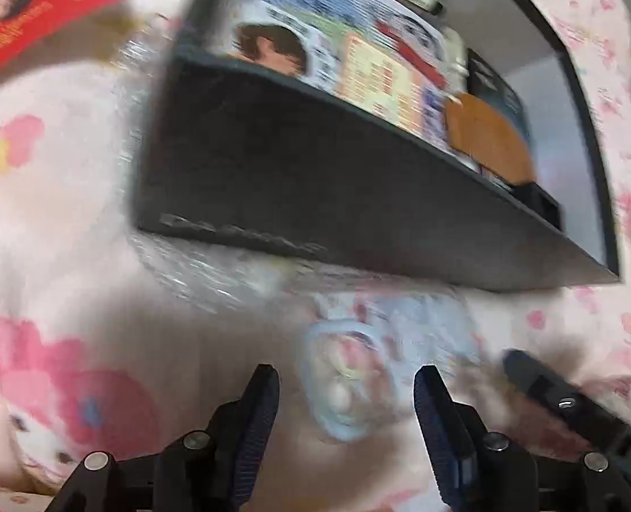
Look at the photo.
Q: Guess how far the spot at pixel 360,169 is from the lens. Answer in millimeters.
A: 81
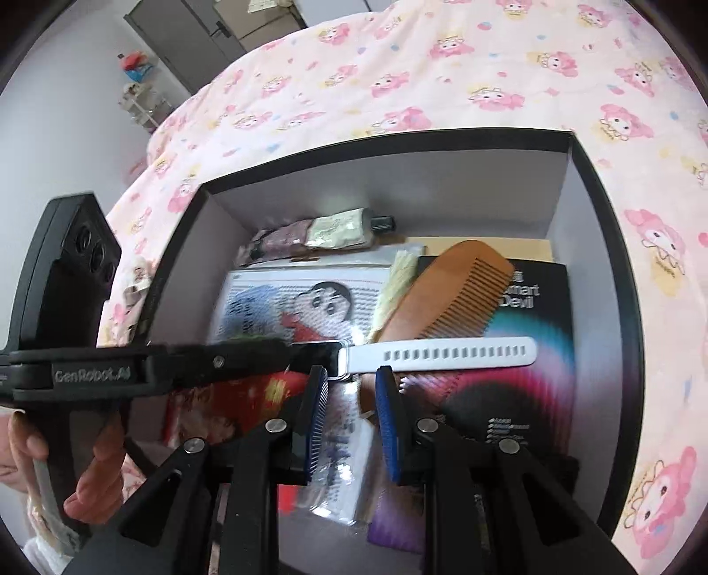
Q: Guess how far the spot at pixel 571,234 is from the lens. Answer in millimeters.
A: 122
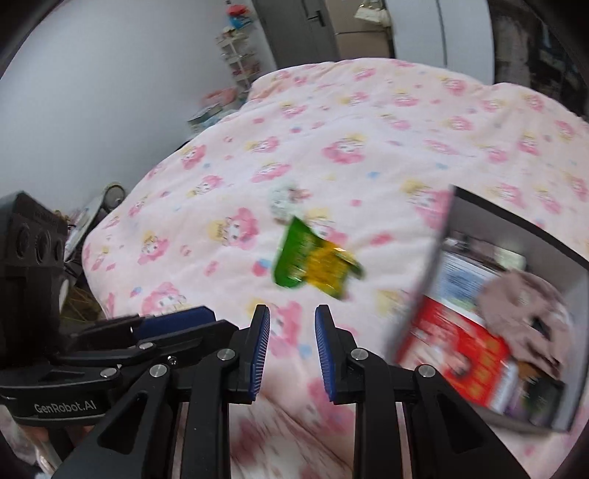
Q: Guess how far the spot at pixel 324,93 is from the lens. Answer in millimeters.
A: 647
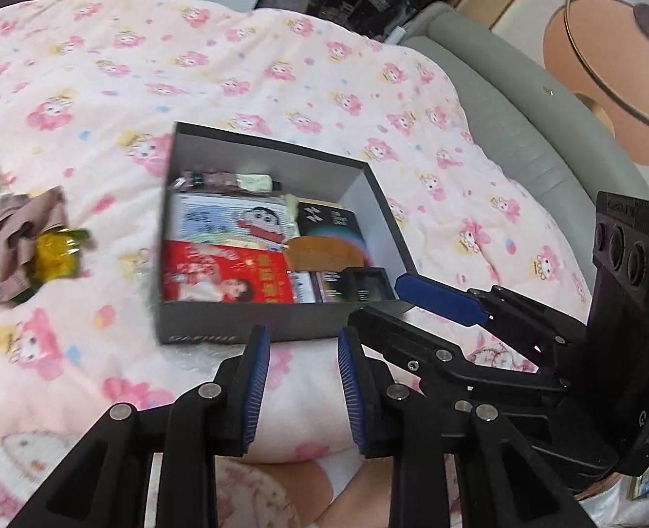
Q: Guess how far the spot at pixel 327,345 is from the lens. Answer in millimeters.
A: 363
